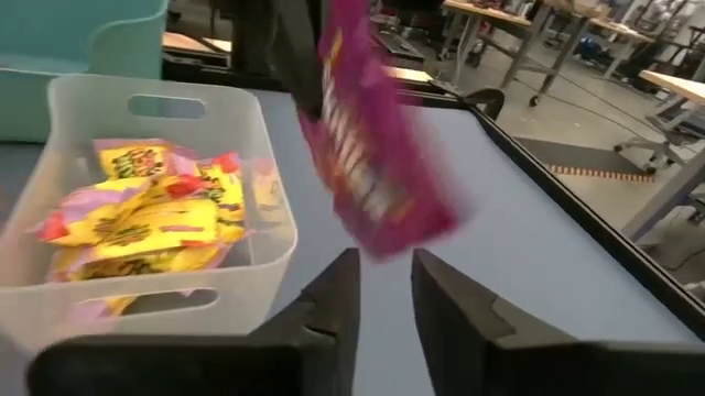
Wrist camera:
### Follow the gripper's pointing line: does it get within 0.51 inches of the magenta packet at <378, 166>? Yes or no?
no

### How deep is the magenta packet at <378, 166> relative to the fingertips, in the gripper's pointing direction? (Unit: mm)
13

